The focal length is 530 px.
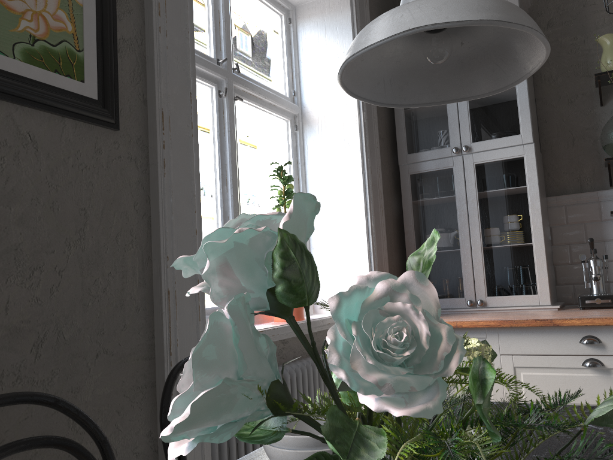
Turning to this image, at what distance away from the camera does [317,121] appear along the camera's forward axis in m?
3.11

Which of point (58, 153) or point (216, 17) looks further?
point (216, 17)

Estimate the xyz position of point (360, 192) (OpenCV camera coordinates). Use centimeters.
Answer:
(17, -21, 296)

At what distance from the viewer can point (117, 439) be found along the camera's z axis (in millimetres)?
1373

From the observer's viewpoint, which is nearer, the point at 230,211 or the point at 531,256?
the point at 230,211

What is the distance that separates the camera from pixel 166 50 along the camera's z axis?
5.37 ft

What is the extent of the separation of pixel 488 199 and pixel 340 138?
0.93 m

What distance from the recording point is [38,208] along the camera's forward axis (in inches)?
49.1

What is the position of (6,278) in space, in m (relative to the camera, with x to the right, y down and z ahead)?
(-0.71, 0.11, 1.16)

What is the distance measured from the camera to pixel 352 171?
2.99 meters

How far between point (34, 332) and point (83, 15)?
0.82 metres

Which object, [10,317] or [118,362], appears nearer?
[10,317]

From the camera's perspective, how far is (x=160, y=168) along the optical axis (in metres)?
1.56

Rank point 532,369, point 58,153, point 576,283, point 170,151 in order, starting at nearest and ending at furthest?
point 58,153 < point 170,151 < point 532,369 < point 576,283

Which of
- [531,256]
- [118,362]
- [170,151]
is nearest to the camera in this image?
[118,362]

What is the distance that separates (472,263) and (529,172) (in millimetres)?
603

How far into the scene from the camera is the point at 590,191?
10.4ft

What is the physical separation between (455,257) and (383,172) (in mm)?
673

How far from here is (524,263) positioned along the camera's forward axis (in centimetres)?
296

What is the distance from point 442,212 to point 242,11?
7.28 meters

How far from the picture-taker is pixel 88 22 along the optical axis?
142 cm

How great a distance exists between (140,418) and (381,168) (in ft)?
6.78

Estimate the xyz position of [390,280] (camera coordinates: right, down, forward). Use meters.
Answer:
(0.03, 0.02, 0.25)
